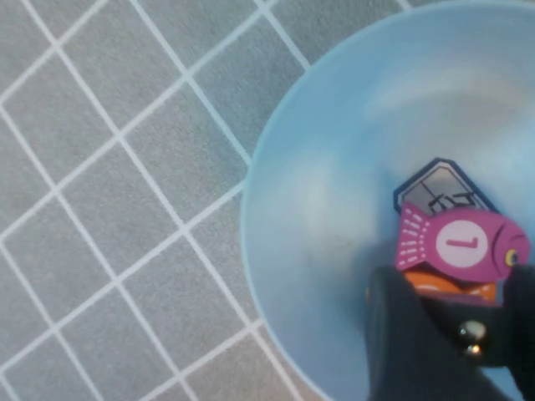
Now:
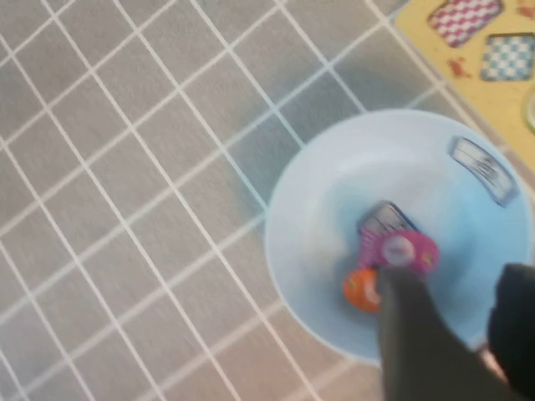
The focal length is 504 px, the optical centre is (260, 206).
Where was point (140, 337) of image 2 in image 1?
[85, 346]
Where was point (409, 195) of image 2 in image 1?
[482, 146]
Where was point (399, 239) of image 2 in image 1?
[463, 224]
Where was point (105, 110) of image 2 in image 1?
[19, 21]
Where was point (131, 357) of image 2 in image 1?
[76, 371]
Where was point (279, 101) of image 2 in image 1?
out of view
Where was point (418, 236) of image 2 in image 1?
[494, 218]
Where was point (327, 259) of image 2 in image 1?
[345, 248]
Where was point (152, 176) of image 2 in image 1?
[88, 120]
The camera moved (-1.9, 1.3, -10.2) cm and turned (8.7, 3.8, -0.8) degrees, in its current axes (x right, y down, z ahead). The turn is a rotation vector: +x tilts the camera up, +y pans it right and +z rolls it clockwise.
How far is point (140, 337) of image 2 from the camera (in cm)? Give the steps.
In image 1: (85, 346)
Lens distortion: small
Corrected for the turn = (85, 346) rotated by (-8.7, -3.8, 0.8) degrees = (33, 435)
Disparity in x = 33 − 140 = -107 px
Pixels from centre = 33 − 260 = -227 px
Depth = (focal length × move right − pixels from centre × move ahead) ÷ disparity = (504 × (-1.9) − (-227) × (-10.2)) ÷ (-107) = (-957.6 − 2315.4) ÷ (-107) = -3273 ÷ (-107) = 30.6 cm
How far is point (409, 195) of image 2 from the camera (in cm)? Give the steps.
In image 1: (482, 146)
Lens distortion: small
Corrected for the turn = (482, 146) rotated by (-8.7, -3.8, 0.8) degrees = (442, 226)
Disparity in x = 442 − 409 = 33 px
Pixels from centre = 442 − 260 = 182 px
Depth = (focal length × move right − pixels from centre × move ahead) ÷ disparity = (504 × (-1.9) − 182 × (-10.2)) ÷ 33 = (-957.6 − (-1856.4)) ÷ 33 = 898.8 ÷ 33 = 27.2 cm
